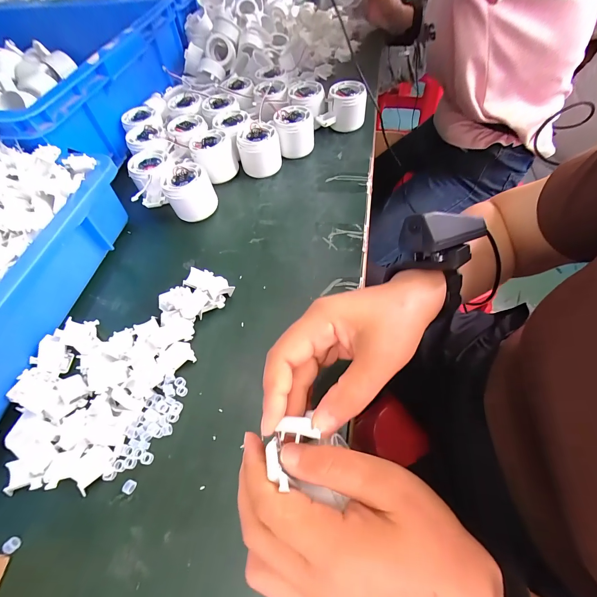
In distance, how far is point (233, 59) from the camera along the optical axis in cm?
55.6

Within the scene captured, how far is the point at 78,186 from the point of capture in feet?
1.044

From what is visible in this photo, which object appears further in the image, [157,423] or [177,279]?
[177,279]

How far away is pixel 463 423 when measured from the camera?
46.7 centimetres

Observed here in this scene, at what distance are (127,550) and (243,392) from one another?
0.135m

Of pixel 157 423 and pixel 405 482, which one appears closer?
pixel 405 482

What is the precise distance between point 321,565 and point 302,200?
0.372 metres

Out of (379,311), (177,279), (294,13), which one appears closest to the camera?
(379,311)

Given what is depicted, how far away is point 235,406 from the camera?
0.267m

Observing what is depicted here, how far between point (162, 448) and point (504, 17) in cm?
69.5

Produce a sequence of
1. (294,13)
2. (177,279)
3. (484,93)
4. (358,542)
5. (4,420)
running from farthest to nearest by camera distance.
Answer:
(294,13) > (484,93) > (177,279) > (4,420) > (358,542)

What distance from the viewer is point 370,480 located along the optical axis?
0.156 meters

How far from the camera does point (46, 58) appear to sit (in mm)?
582

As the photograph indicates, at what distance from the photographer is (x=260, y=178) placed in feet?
1.435

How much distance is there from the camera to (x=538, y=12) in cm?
43.9

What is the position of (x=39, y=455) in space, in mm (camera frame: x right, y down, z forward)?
(-214, 129, 246)

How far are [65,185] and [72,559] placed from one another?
33.3cm

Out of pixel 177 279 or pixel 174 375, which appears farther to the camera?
pixel 177 279

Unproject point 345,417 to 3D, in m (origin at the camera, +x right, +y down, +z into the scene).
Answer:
(0.027, 0.070, 0.176)

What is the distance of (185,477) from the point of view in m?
0.239

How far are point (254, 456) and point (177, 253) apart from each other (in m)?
0.284

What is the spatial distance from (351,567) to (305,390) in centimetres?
8.9

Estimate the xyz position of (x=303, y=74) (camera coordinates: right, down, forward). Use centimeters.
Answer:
(1.1, -44.1, 58.9)
